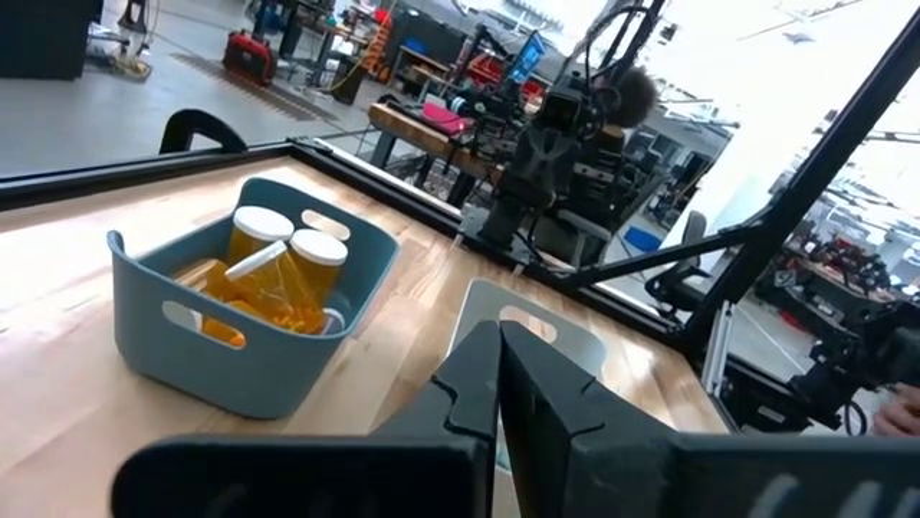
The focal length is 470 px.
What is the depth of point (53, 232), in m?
0.356
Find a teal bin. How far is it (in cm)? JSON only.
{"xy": [253, 380], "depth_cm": 27.2}
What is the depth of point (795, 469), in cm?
3.4
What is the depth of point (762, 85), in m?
4.530
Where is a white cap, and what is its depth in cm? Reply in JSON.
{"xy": [318, 246], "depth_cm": 36.5}
